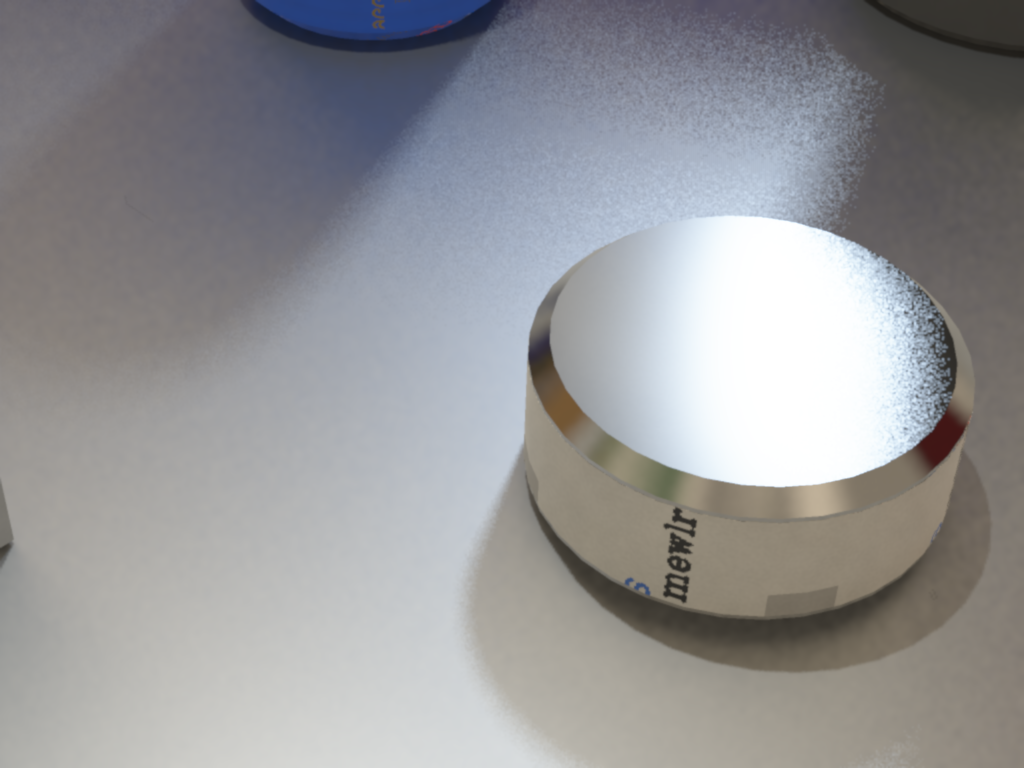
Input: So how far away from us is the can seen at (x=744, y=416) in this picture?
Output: about 35.2 cm
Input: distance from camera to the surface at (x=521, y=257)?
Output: about 43.9 cm
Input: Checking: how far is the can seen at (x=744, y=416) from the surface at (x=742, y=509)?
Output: about 2.1 cm
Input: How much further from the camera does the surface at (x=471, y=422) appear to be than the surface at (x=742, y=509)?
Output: about 6.1 cm
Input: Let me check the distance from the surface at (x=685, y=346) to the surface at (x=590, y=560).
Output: about 4.4 cm
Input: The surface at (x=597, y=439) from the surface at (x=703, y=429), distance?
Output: about 1.9 cm
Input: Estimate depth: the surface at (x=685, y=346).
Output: about 36.5 cm
